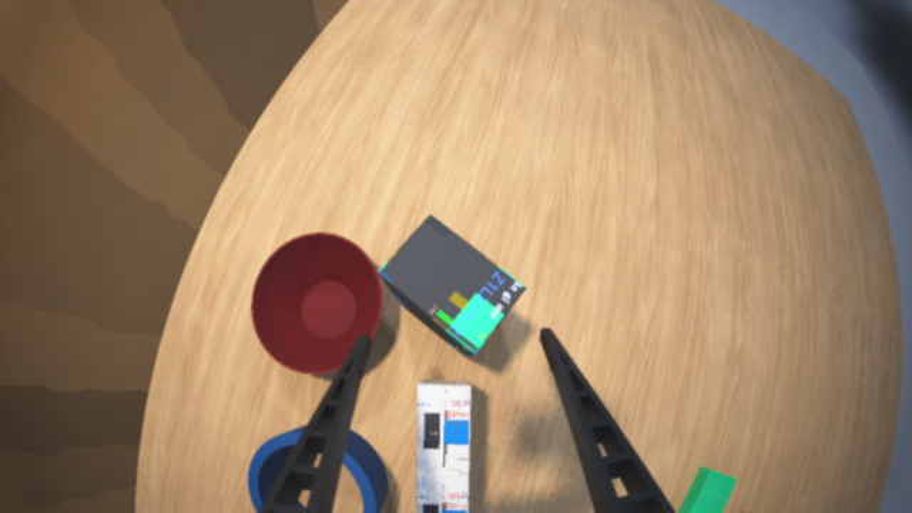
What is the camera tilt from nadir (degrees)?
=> 17
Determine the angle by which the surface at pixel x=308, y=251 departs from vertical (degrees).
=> 35
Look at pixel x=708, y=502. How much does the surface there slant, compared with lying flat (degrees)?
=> 0
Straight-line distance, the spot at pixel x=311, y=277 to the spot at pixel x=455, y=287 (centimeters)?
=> 14.5
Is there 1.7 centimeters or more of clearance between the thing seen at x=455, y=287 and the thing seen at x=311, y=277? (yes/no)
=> no
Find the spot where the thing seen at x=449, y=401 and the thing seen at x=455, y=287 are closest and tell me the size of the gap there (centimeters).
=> 1.7
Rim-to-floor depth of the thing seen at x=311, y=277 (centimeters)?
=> 3.5
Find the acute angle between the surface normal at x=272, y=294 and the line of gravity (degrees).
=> 54
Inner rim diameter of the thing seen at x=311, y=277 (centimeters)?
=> 9.6
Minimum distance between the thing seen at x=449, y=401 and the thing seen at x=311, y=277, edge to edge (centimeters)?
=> 4.2
